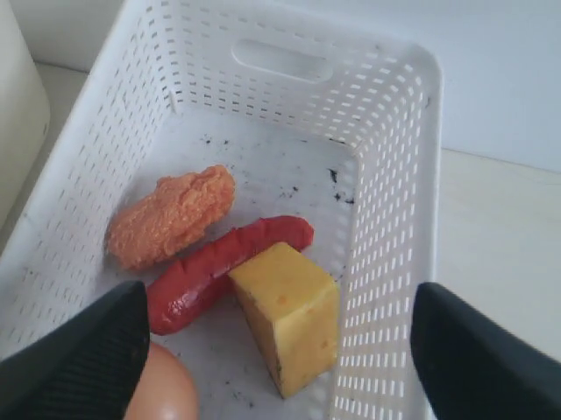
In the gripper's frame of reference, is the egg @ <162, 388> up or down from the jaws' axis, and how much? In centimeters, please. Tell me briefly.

Go 5.9 cm down.

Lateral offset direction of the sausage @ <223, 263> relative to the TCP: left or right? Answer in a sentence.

With the gripper as reference, the sausage @ <223, 263> sits to the left.

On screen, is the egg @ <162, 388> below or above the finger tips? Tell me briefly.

The egg @ <162, 388> appears below the finger tips in the photo.

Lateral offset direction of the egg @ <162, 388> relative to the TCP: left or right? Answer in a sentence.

With the gripper as reference, the egg @ <162, 388> sits to the left.

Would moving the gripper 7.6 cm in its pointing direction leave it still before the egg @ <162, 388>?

no

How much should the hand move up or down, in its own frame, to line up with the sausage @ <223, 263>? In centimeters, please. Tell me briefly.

It's 3.2 cm down.

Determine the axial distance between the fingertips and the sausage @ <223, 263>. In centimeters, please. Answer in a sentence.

The forward distance from the fingertips along the approach axis to the sausage @ <223, 263> is 8.3 cm.

